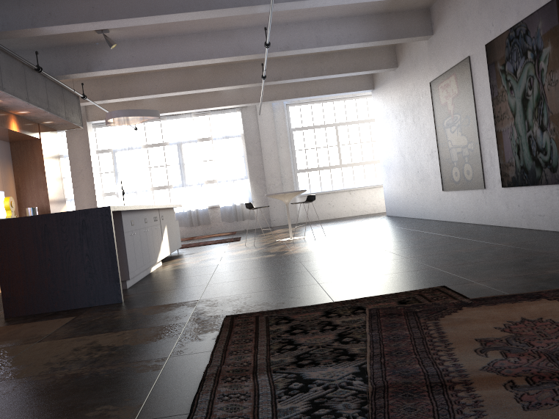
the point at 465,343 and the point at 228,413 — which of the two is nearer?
the point at 228,413

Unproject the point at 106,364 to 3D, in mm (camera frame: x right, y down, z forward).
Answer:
(-997, 891, 3778)

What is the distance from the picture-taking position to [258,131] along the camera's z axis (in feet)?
66.3

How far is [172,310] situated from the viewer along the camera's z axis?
5507mm

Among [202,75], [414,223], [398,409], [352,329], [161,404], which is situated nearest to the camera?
[398,409]

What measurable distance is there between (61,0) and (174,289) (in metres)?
4.38

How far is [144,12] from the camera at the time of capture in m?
8.76

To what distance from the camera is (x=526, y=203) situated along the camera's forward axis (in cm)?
874

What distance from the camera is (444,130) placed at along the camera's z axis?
11865mm

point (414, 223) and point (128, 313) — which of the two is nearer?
point (128, 313)

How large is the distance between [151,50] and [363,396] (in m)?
10.1

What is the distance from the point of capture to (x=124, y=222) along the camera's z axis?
25.2 ft

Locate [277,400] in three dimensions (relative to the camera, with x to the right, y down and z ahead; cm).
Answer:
(-1, 77, 262)

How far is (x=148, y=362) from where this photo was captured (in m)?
3.69

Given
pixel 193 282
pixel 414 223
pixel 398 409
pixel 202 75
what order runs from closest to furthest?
pixel 398 409
pixel 193 282
pixel 414 223
pixel 202 75

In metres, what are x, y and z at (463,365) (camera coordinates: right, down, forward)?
(0.77, 0.66, 2.71)

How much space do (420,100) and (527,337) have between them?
10725mm

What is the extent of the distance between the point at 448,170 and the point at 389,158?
4936 millimetres

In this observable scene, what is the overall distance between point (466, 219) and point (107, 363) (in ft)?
28.4

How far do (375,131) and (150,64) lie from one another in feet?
34.4

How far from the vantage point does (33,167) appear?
1185cm

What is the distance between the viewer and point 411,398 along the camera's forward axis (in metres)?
2.36
